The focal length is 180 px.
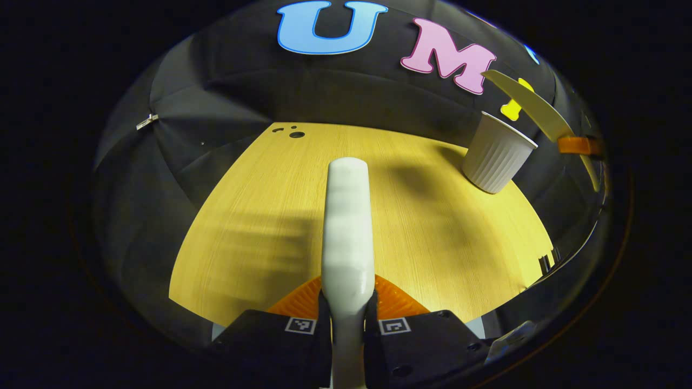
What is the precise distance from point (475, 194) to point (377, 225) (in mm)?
339

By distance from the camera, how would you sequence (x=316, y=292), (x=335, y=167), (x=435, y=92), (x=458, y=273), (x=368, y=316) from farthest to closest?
(x=435, y=92) > (x=458, y=273) > (x=335, y=167) > (x=316, y=292) > (x=368, y=316)

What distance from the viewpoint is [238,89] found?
40.3 cm

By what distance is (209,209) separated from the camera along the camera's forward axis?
10.51 inches

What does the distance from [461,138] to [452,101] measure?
21.8cm

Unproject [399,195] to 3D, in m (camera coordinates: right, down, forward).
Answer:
(0.116, -0.006, 0.359)

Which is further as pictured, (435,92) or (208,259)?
(435,92)

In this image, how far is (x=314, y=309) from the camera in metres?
0.081

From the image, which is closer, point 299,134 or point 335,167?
point 335,167

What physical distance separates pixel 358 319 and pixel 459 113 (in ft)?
2.390

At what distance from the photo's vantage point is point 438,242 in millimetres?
271

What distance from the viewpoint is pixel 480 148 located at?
39.0 cm

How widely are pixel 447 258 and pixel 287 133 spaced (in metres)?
0.602

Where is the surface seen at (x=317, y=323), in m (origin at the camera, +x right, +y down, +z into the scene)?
(-0.014, 0.071, 0.065)

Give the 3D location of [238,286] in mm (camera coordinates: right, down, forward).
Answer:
(-155, 144, 183)

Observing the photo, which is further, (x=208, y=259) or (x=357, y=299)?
(x=208, y=259)

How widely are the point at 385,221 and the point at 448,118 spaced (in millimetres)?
549

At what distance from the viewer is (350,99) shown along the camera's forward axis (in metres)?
0.503

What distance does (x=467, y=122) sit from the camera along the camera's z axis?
50.1cm

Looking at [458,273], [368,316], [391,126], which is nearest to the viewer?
[368,316]

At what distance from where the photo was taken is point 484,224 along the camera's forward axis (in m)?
0.315

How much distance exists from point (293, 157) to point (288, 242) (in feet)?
0.866

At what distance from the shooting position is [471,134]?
1.811ft
